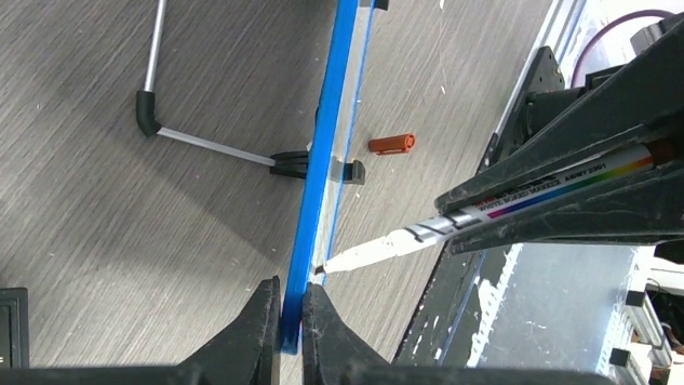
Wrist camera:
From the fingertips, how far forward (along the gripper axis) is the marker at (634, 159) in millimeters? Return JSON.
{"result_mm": 35}
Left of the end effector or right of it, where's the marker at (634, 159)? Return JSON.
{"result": "right"}
